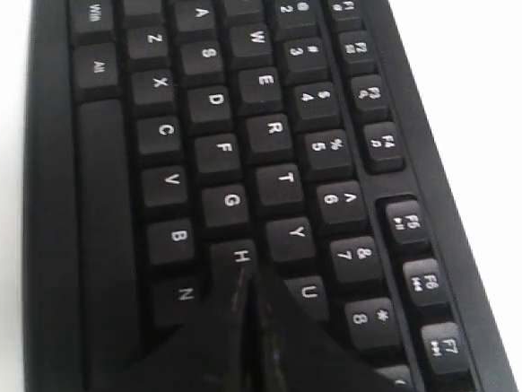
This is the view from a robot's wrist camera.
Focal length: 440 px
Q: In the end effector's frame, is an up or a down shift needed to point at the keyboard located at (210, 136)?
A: up
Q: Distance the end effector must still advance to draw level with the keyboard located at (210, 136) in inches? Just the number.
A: 1.9
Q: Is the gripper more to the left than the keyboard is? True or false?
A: false
